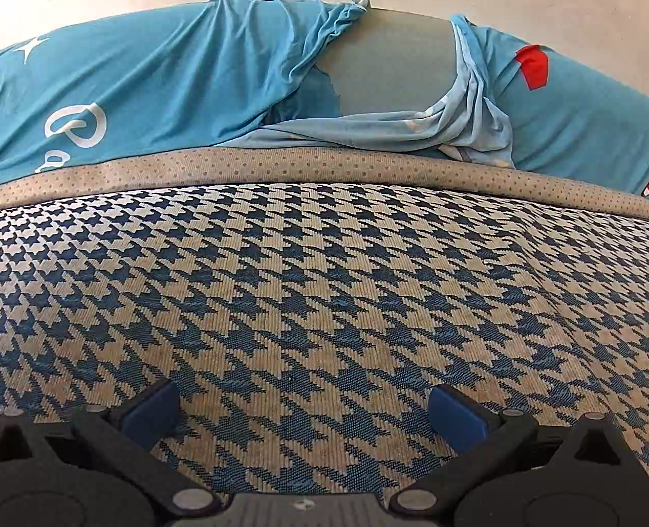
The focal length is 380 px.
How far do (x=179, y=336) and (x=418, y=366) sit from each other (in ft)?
0.365

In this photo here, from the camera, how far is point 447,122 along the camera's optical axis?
0.326 meters

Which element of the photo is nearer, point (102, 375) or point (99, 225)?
point (102, 375)

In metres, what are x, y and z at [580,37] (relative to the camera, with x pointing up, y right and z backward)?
(0.328, 0.363, -0.376)

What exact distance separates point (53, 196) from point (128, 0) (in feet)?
0.827

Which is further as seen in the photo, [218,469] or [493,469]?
[218,469]

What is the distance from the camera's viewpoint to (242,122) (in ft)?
1.047

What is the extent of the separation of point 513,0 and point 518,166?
24.1cm

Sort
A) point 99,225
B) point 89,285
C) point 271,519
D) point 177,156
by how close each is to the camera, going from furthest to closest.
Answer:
point 177,156
point 99,225
point 89,285
point 271,519

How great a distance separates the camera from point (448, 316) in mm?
189

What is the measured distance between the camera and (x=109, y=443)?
6.6 centimetres

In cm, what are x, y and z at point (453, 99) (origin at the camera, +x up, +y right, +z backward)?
(15.8, 12.3, -32.5)

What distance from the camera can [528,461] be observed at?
0.244ft

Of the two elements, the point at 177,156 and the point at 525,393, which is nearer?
the point at 525,393

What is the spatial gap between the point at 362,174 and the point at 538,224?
15.7 cm

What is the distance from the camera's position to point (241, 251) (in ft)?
0.733

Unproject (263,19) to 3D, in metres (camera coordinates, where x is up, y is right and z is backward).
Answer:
(0.231, -0.053, -0.303)

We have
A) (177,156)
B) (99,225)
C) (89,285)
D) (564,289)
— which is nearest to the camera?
(89,285)

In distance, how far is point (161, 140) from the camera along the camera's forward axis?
1.051ft

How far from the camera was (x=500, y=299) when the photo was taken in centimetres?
20.1

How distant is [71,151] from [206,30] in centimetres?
17.5

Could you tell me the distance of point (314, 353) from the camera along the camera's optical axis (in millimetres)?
167

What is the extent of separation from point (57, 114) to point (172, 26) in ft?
0.478
